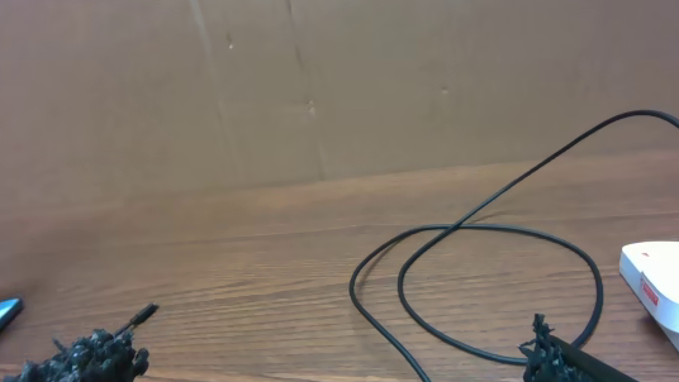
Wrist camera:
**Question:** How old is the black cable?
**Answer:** Can't tell from the photo.

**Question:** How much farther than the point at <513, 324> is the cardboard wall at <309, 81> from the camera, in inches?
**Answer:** approximately 10.8 inches

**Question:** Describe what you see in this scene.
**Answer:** A long black cable lies in a loop on a brown wood-grain table, with a plain tan surface standing behind it. A white object with a small red mark is at the right edge, and a small part of a dark and blue object shows at the left edge. Two dark, rough-textured gripper fingertips reach in from the bottom.

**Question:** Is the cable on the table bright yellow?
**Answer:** No, it's black.

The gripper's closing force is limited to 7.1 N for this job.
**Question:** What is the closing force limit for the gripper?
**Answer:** The closing force limit is 7.1 N.

